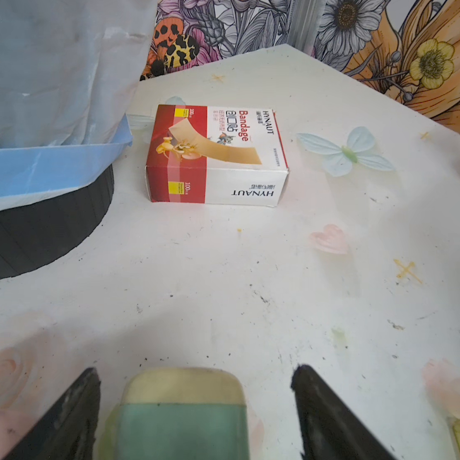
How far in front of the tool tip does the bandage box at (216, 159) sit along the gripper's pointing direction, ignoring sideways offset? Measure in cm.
20.0 centimeters in the pointing direction.
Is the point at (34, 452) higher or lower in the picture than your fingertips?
In the picture, the point at (34, 452) appears lower than the fingertips.
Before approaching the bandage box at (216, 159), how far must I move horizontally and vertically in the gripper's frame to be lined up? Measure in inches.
Move 0.6 inches to the right and 0.9 inches up.
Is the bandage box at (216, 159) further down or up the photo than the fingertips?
In the photo, the bandage box at (216, 159) appears further up.
